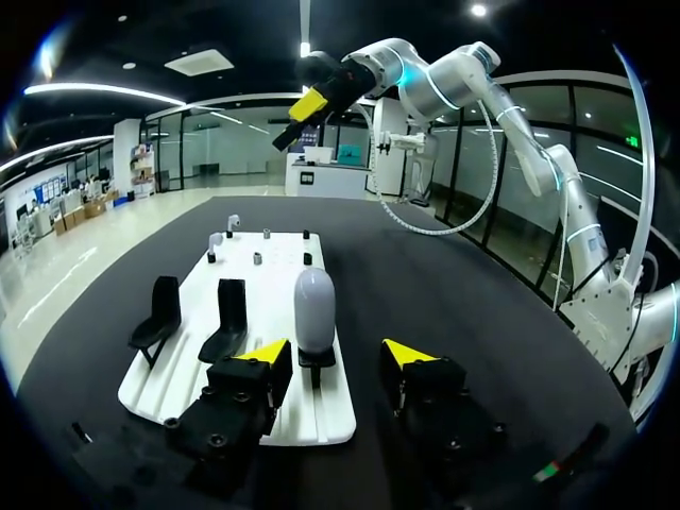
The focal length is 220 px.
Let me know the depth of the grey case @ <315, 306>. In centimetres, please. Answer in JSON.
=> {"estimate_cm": 11.1}
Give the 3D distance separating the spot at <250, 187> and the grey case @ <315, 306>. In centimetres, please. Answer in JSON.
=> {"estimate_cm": 465.3}
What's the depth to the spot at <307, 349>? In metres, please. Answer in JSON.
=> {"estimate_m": 0.115}
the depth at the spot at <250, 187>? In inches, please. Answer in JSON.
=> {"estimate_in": 161.6}
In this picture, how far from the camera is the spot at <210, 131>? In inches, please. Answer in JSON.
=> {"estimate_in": 152.7}
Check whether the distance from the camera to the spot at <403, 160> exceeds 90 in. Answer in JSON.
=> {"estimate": true}
